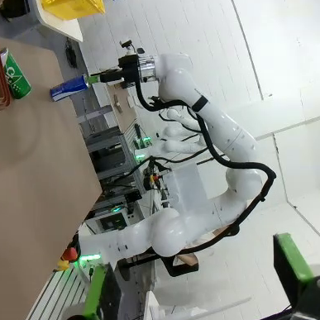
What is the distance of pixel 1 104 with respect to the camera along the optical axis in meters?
0.31

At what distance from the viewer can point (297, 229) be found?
3.42m

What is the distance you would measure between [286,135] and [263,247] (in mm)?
1517

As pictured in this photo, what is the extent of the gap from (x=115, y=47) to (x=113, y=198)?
2013mm

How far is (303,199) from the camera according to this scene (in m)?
3.94

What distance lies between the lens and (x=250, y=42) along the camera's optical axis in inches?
136.18

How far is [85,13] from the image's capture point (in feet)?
3.81

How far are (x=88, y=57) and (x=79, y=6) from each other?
276.4 centimetres

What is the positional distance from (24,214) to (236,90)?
11.259 feet

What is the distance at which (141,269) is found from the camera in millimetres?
3466

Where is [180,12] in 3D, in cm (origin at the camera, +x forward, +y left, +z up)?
(341.8, -23.1, 184.2)

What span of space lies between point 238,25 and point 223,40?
28.3 cm

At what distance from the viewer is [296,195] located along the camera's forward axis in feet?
13.23

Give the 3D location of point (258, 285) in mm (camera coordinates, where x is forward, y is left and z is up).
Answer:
(2863, -1025, -1335)

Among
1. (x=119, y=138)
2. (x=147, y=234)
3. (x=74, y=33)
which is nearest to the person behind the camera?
(x=147, y=234)

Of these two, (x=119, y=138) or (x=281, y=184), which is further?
(x=281, y=184)

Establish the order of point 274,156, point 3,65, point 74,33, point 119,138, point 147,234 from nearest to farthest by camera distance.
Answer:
point 3,65 < point 147,234 < point 74,33 < point 119,138 < point 274,156

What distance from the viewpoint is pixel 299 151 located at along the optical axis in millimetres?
3830

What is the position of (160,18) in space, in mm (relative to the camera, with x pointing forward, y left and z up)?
(3461, 15, 1763)

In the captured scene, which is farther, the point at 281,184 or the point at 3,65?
the point at 281,184

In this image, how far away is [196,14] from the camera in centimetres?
341.1

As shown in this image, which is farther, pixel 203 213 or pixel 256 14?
pixel 256 14

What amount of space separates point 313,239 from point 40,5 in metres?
3.48
